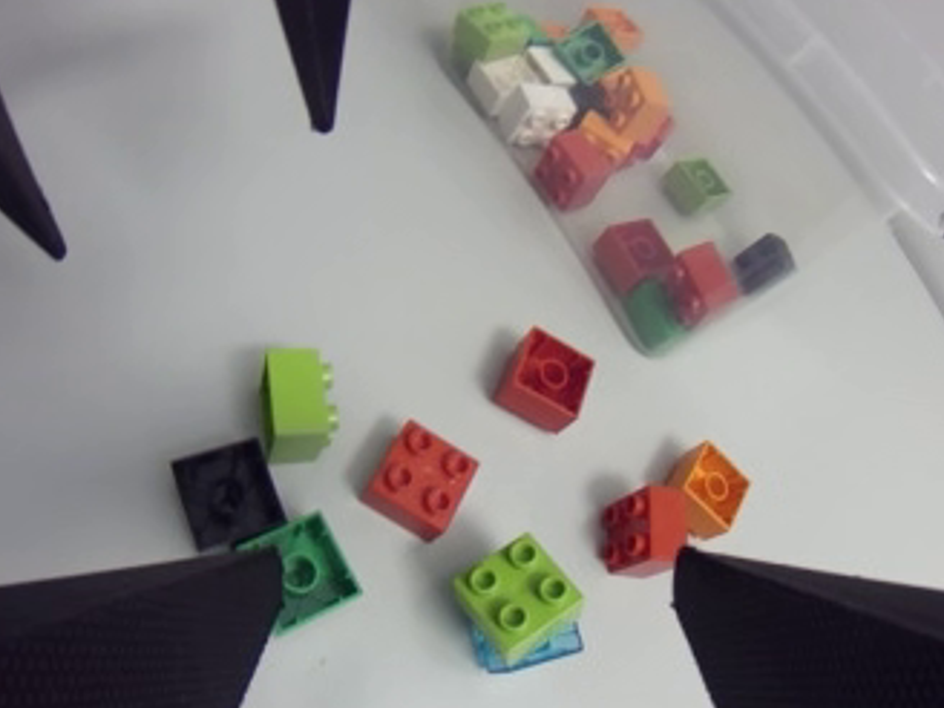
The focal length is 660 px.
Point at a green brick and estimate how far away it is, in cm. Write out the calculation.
Pixel: (516, 591)
Opposite edges: (478, 625), (557, 567)
Apparent span = sqrt((557 - 478)^2 + (625 - 567)^2) = 98 px
Actual span ≈ 3.2 cm
Depth = focal length * actual span / apparent span = 660 * 3.2 / 98 = 21.6 cm
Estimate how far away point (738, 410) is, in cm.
34.0
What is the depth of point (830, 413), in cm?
37.4
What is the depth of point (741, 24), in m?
0.190
